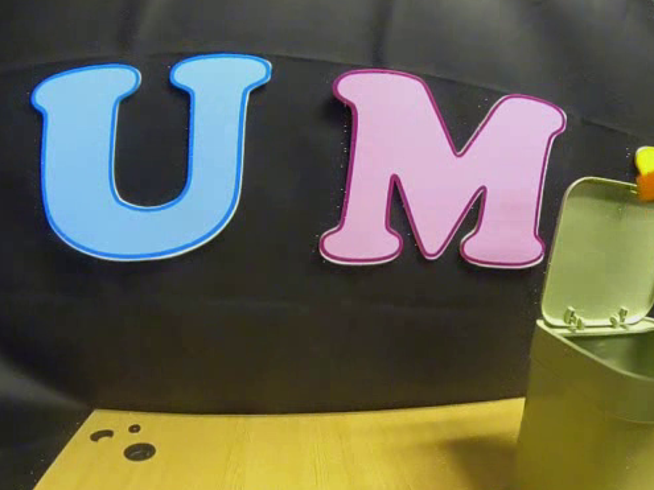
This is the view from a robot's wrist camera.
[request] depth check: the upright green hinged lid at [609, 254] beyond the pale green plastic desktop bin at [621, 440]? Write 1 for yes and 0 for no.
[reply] 1
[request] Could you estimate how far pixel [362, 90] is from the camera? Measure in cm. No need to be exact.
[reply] Around 54 cm
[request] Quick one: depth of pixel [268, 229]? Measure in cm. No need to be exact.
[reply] Around 57 cm
